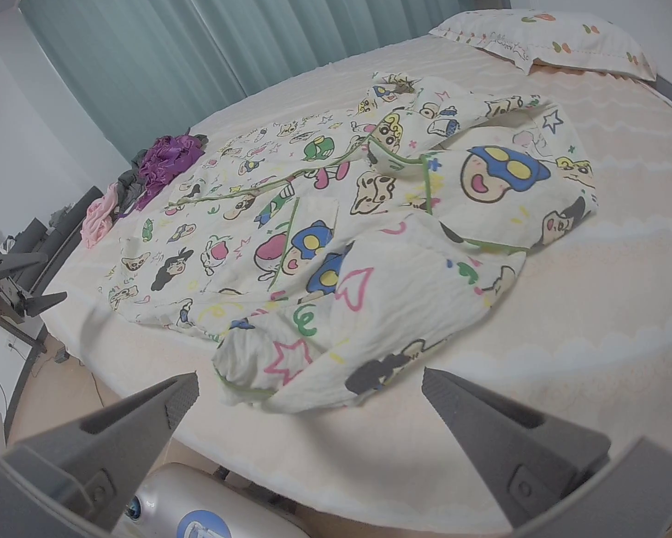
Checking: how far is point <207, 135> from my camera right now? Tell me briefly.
Roughly 75.5cm from the viewpoint.
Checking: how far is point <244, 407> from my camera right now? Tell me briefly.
Roughly 12.8cm from the viewpoint.
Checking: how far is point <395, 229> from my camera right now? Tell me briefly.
Roughly 11.6cm from the viewpoint.
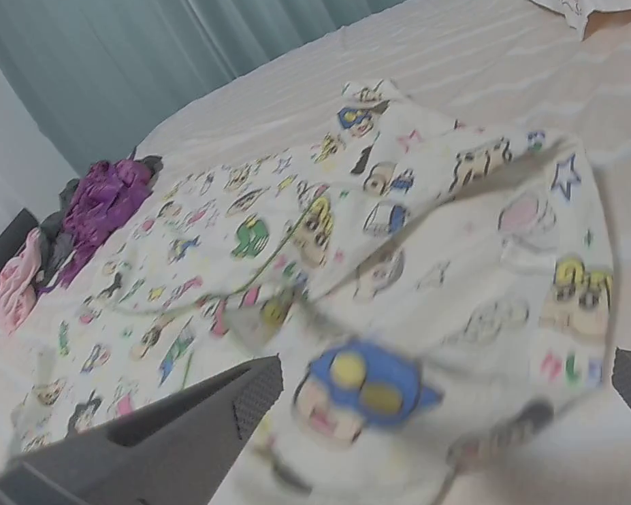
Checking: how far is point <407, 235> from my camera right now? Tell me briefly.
Roughly 22.1cm from the viewpoint.
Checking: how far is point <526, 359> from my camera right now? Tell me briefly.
Roughly 12.9cm from the viewpoint.
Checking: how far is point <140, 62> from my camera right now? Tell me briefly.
Roughly 172.4cm from the viewpoint.
